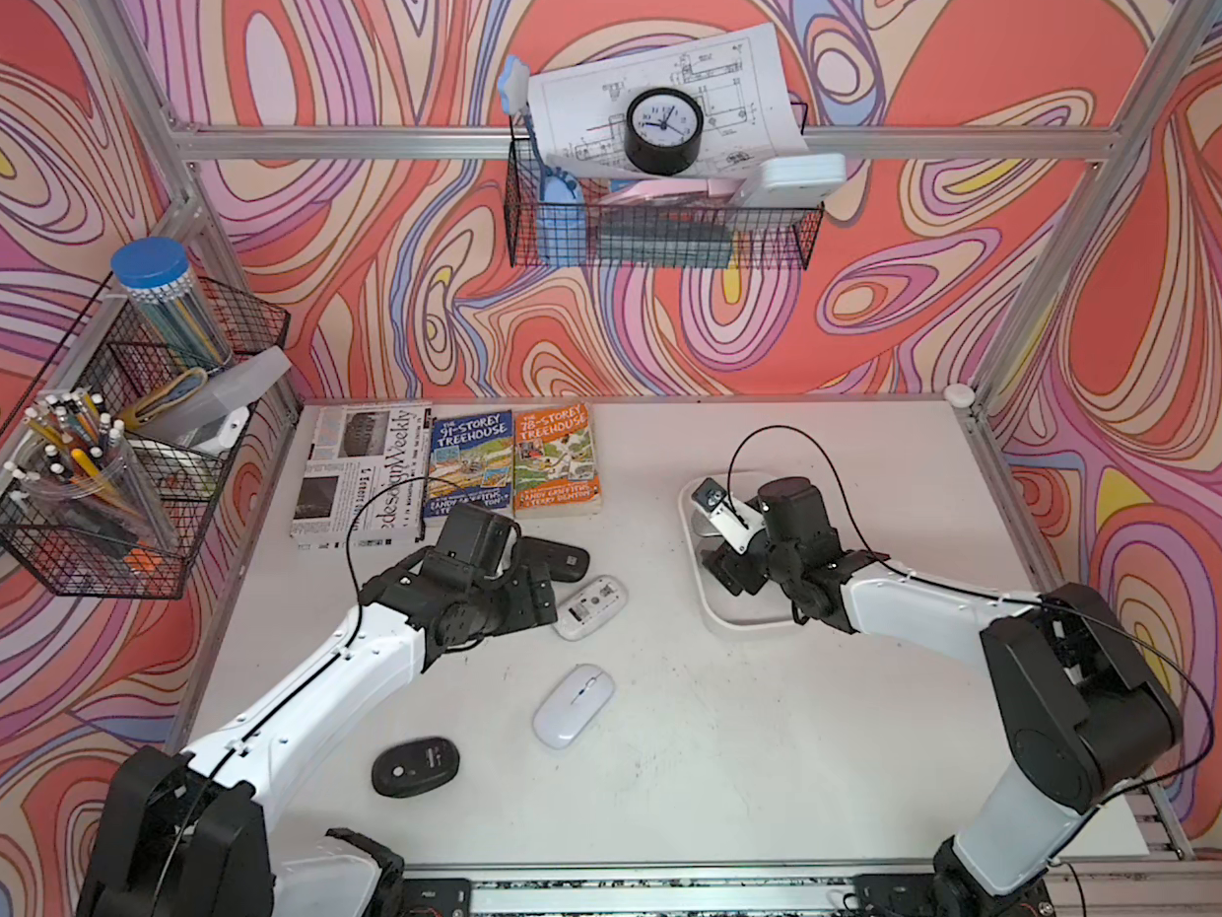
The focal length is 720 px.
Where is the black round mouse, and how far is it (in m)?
(414, 767), 0.822 m
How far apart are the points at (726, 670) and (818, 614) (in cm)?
26.5
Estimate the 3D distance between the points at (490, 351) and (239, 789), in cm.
85.4
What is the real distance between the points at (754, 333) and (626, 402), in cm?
24.6
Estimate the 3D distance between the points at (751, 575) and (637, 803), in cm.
29.3
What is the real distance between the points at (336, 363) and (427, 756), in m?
0.673
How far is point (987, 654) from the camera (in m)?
0.502
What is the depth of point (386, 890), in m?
0.660
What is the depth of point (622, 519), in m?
1.077
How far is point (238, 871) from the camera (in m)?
0.403
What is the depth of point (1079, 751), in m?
0.466
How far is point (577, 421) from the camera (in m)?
1.150
